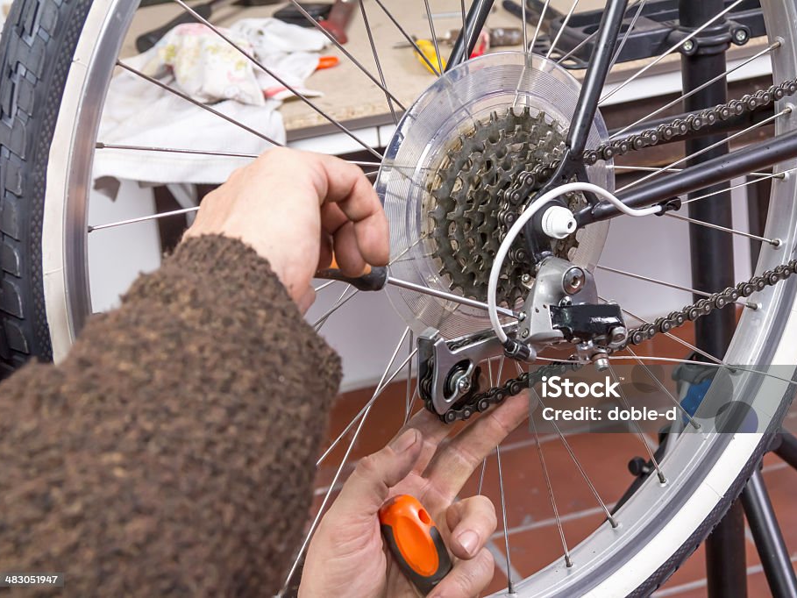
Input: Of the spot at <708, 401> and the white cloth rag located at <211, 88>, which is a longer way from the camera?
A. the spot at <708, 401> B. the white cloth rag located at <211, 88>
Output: B
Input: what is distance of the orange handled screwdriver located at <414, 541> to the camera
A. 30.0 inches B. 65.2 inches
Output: A
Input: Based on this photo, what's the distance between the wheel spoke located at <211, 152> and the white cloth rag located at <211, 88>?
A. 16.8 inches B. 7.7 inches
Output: A
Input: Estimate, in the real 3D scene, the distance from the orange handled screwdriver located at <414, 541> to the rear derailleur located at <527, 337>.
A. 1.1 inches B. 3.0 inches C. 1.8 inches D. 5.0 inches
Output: D
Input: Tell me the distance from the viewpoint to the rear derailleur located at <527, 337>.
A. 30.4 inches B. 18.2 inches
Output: A
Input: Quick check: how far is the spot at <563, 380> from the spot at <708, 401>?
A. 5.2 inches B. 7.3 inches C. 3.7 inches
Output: A
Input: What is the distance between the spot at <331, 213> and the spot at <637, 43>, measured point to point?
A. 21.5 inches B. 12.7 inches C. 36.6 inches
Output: B
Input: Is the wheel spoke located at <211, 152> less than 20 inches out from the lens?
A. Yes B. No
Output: B
